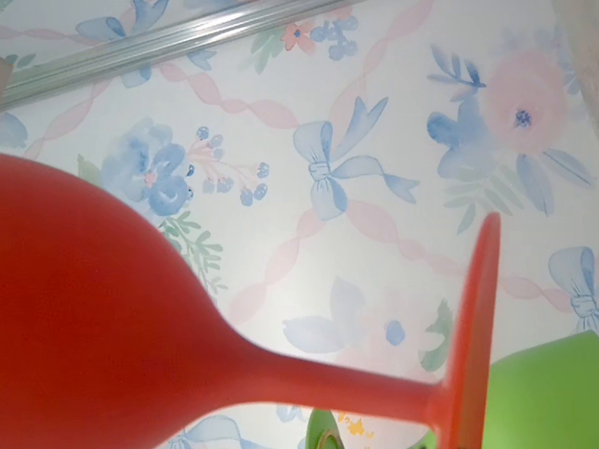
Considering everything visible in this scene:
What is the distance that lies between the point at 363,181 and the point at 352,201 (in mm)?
31

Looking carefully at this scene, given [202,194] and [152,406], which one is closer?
[152,406]

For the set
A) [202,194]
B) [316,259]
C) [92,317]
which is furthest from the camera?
[202,194]

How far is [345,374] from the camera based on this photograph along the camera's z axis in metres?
0.110

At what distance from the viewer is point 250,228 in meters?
0.824

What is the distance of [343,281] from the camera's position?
76.2cm

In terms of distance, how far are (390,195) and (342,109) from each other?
14.3 cm

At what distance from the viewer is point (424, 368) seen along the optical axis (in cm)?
70.5

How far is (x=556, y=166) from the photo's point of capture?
2.188 feet

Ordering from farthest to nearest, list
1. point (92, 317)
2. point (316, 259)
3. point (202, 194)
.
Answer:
point (202, 194), point (316, 259), point (92, 317)

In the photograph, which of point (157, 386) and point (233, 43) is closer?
point (157, 386)

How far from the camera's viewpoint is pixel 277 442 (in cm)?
76.5

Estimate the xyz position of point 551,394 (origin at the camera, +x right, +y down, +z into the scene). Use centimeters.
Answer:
(12.8, 8.1, 25.9)

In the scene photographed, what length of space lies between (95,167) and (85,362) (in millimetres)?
865

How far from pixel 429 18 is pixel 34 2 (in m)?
0.526

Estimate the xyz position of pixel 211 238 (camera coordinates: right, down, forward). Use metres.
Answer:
(-0.116, 0.015, 0.844)

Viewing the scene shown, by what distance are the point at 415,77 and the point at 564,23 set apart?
22.2 cm

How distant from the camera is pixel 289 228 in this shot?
0.801m

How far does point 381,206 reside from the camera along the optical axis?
2.474ft

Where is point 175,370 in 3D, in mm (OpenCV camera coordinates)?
(-22, 25, 115)

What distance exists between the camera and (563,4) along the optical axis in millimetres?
607

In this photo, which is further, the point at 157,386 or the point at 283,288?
the point at 283,288
